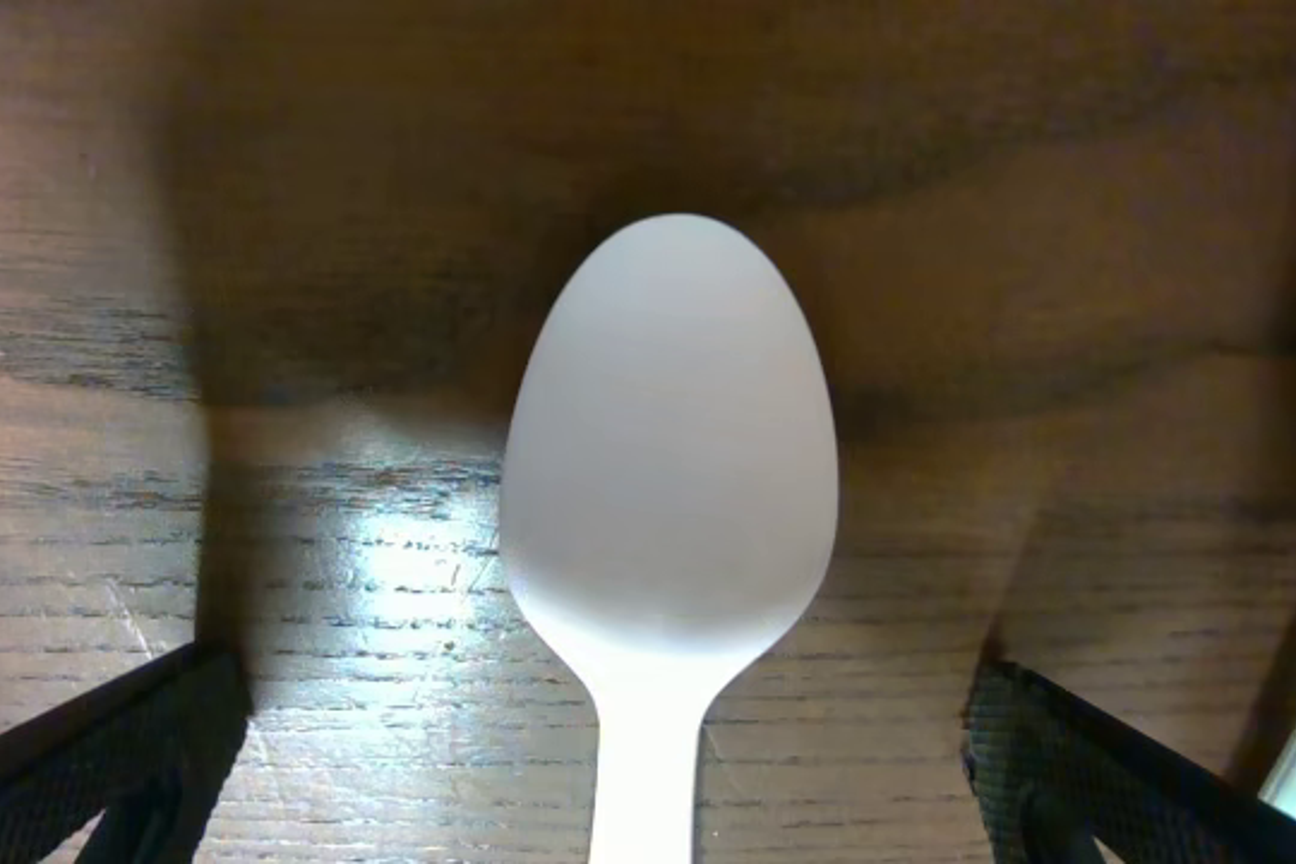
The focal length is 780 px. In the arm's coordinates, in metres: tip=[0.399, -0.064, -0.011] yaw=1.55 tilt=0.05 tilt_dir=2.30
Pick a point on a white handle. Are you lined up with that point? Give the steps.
White handle: pixel (649, 733)
Spot straight below the gripper: (596, 712)
Error right in the picture ≈ 0.007 m
Error up in the picture ≈ -0.004 m
Picture right, in the arm's axes = (cos(yaw), sin(yaw)) = (cos(1.55), sin(1.55)) = (0.021, 1.000)
Picture up, in the arm's axes = (-sin(yaw), cos(yaw)) = (-1.000, 0.021)
Move = error right × picture right + error up × picture up = 0.007 × (0.021, 1.000) + (-0.004) × (-1.000, 0.021) = (0.004, 0.007) m
Goal = tip + move = (0.399, -0.064) + (0.004, 0.007) = (0.403, -0.057) m
Distance to move = √(0.004² + 0.007²) = 0.008 m
Lined up (within 0.02 m)? 0.008 < 0.02, so yes
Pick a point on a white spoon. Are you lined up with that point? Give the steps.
White spoon: pixel (670, 476)
Spot straight below the gripper: (596, 712)
Error right in the picture ≈ 0.007 m
Error up in the picture ≈ 0.034 m
Picture right, in the arm's axes = (cos(yaw), sin(yaw)) = (cos(1.55), sin(1.55)) = (0.021, 1.000)
Picture up, in the arm's axes = (-sin(yaw), cos(yaw)) = (-1.000, 0.021)
Move = error right × picture right + error up × picture up = 0.007 × (0.021, 1.000) + 0.034 × (-1.000, 0.021) = (-0.034, 0.008) m
Goal = tip + move = (0.399, -0.064) + (-0.034, 0.008) = (0.365, -0.056) m
Distance to move = √((-0.034)² + 0.008²) = 0.035 m
Lined up (within 0.02 m)? 0.035 ≥ 0.02, so no
